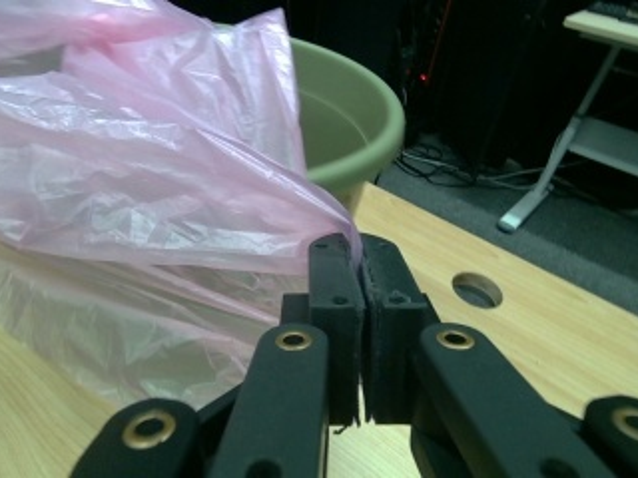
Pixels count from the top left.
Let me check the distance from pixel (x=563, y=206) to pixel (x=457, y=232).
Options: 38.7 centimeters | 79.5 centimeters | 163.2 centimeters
163.2 centimeters
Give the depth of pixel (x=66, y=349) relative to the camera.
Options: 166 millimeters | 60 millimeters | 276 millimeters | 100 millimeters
166 millimeters
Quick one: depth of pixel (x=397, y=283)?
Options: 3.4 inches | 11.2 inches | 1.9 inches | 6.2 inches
3.4 inches
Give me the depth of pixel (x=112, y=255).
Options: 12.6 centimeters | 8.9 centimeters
12.6 centimeters
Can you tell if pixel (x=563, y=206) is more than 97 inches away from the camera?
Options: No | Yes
No
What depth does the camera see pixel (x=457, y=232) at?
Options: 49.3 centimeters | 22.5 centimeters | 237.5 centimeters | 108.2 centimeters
49.3 centimeters
